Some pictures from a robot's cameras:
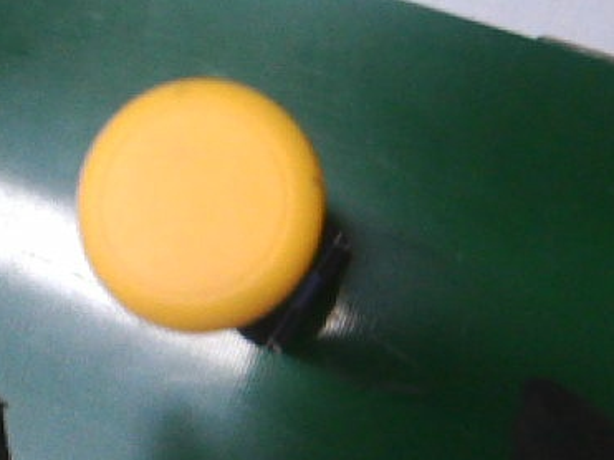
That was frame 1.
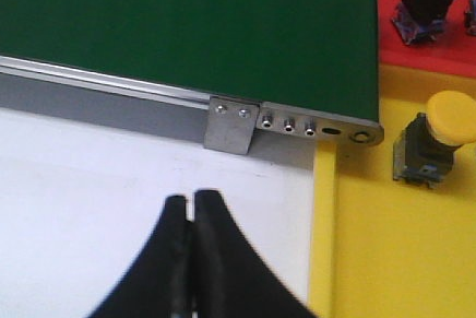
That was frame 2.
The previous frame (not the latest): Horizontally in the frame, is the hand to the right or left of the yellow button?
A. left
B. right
B.
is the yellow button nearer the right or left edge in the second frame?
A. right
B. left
A.
